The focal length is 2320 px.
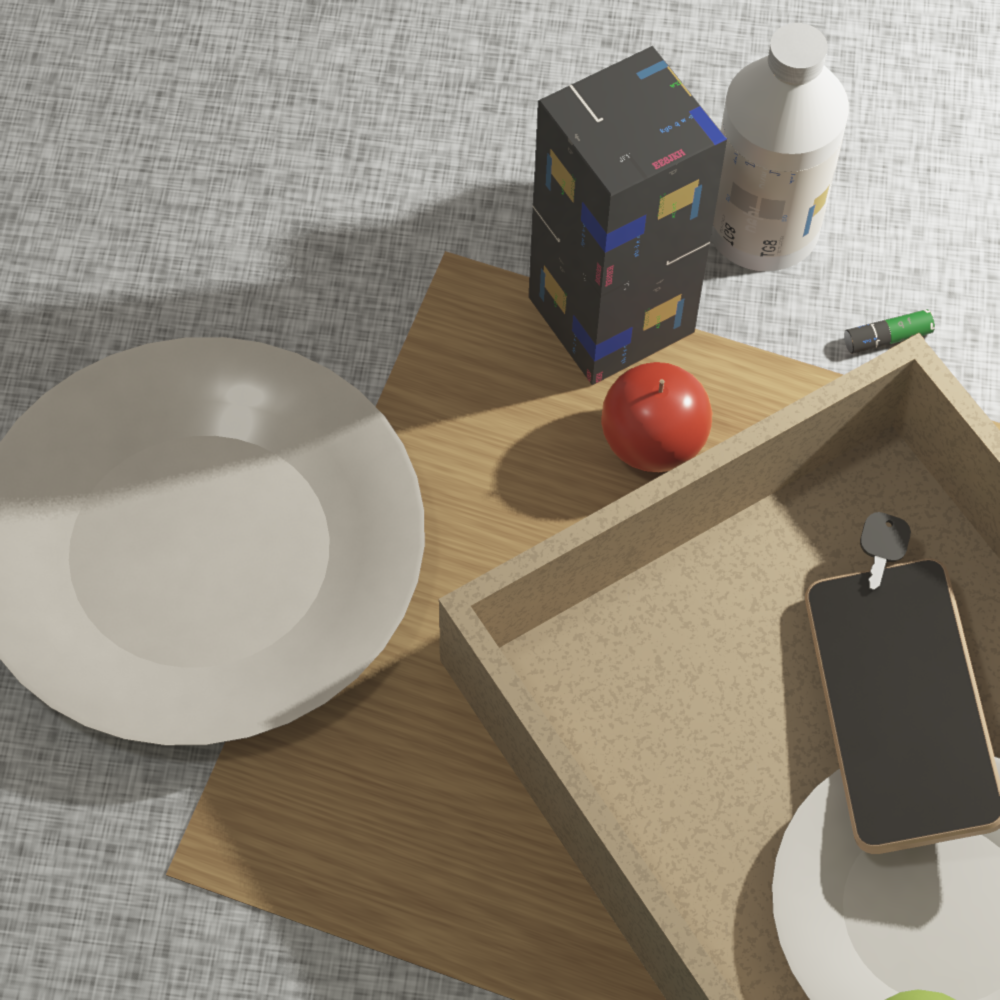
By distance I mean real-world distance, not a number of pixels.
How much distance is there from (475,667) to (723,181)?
32.8 centimetres

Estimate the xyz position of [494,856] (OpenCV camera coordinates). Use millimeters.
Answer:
(-3, 181, 1176)

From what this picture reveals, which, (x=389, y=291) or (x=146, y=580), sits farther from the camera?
(x=389, y=291)

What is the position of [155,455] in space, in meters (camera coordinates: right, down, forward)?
(-0.190, -0.025, 1.277)

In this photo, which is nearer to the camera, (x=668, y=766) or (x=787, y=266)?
(x=668, y=766)

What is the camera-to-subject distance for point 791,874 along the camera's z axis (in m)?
1.155

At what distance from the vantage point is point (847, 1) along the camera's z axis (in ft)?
4.731

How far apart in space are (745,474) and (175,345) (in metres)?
0.324

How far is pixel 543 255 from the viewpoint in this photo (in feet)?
4.185

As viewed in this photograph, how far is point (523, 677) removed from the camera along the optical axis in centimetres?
121.9

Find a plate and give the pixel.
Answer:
(202, 540)

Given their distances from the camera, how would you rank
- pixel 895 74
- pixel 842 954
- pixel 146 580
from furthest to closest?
pixel 895 74, pixel 146 580, pixel 842 954

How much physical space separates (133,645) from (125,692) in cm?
3.2

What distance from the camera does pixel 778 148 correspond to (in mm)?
1246

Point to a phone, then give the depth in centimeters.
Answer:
(904, 708), 118.3 centimeters

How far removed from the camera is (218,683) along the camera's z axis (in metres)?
1.210

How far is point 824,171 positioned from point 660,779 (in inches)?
13.69

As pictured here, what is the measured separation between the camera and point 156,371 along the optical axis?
128.6cm

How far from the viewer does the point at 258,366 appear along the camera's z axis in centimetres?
128.7
